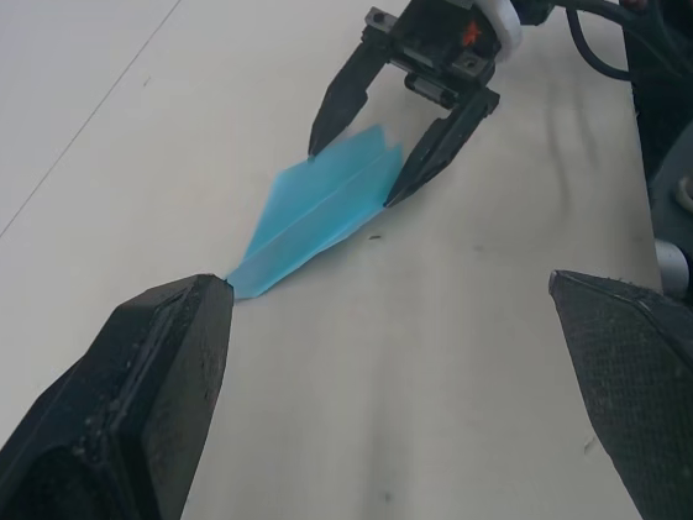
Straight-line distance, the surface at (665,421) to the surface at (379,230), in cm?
Roughly 20.8 centimeters in a straight line.
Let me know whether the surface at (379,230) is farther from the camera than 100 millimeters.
yes
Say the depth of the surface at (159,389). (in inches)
2.4 inches or so.
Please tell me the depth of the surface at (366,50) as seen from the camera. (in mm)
The surface at (366,50) sits about 258 millimeters away.
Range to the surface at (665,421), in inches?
The surface at (665,421) sits about 2.6 inches away.
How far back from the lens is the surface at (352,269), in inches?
Around 10.2 inches.
